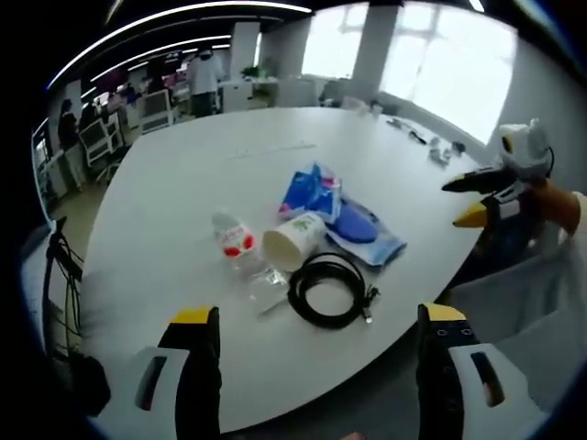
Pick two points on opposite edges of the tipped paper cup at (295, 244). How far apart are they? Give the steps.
True span ≈ 6.1 cm
Endpoints: (285, 222), (304, 262)
Apparent span = sqrt((304 - 285)^2 + (262 - 222)^2) = 44 px
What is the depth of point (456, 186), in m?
0.250
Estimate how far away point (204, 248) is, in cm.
29.2
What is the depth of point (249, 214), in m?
0.363
